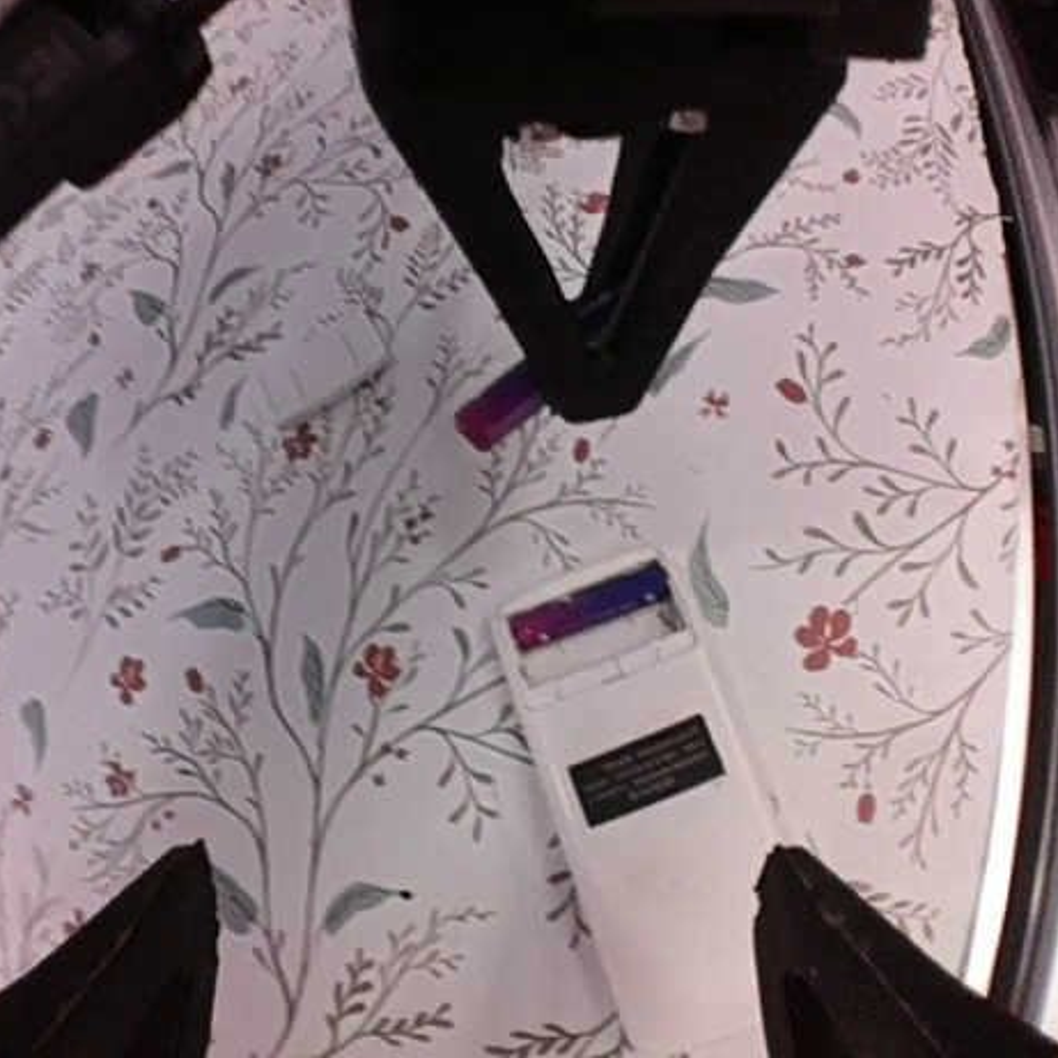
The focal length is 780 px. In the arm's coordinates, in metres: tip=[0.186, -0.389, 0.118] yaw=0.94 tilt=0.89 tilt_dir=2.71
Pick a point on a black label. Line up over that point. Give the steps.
Black label: pixel (662, 765)
Going straight down, the gripper lands at: (579, 862)
Gap right in the picture ~ 0.021 m
Gap up in the picture ~ 0.023 m
Picture right, in the arm's axes = (cos(yaw), sin(yaw)) = (cos(0.94), sin(0.94)) = (0.590, 0.808)
Picture up, in the arm's axes = (-sin(yaw), cos(yaw)) = (-0.808, 0.590)
Move = gap right * picture right + gap up * picture up = 0.021 * (0.590, 0.808) + 0.023 * (-0.808, 0.590) = (-0.006, 0.031) m
New position = tip + move = (0.186, -0.389) + (-0.006, 0.031) = (0.180, -0.358) m
Length of the move = sqrt((-0.006)**2 + 0.031**2) = 0.032 m
Already lined up (within 0.02 m)? 0.032 >= 0.02, so no
